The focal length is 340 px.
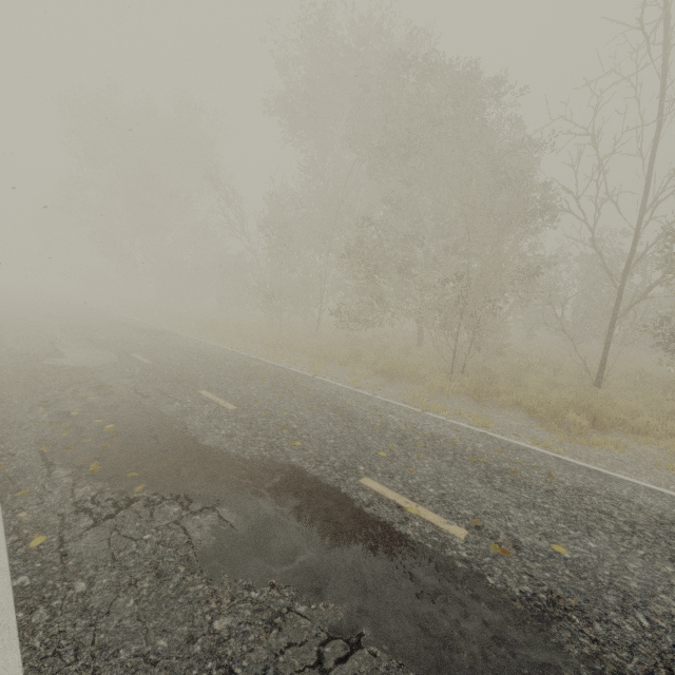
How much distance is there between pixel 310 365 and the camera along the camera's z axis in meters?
12.7

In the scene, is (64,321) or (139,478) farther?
(64,321)

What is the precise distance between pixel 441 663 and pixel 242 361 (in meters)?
10.3

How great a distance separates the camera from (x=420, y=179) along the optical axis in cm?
1838

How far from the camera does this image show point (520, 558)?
3535 mm

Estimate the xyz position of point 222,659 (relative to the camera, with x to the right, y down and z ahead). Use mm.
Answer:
(-841, 2348, 2459)

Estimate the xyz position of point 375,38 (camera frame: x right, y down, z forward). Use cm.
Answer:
(199, -1549, 1748)

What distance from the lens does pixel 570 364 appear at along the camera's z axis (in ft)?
49.1

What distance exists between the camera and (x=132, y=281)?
34.9 metres

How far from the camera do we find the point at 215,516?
12.8 ft

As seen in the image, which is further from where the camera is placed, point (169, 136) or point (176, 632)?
point (169, 136)

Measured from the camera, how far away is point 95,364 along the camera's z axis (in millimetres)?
9883

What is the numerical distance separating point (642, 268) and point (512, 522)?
21.6 m

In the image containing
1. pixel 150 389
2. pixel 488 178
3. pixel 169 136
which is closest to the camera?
pixel 150 389

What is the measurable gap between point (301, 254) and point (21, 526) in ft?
51.8

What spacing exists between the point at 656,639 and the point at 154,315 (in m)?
26.8

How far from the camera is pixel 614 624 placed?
9.41 feet

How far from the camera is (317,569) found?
326 cm

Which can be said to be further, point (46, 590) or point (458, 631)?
point (46, 590)

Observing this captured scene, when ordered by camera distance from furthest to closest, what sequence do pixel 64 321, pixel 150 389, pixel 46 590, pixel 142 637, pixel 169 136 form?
1. pixel 169 136
2. pixel 64 321
3. pixel 150 389
4. pixel 46 590
5. pixel 142 637

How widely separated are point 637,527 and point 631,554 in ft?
2.33

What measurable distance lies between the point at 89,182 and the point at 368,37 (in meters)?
24.2
